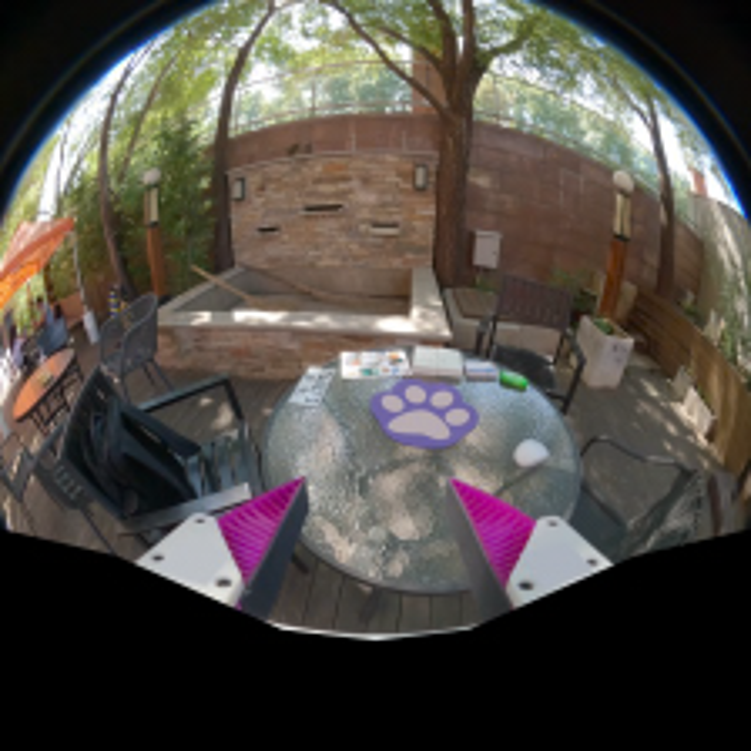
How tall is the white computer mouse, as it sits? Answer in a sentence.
I'd say 35 mm.

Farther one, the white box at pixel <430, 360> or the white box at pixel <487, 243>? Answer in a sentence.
My answer is the white box at pixel <487, 243>.

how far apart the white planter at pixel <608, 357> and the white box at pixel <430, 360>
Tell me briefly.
About 2108 mm.

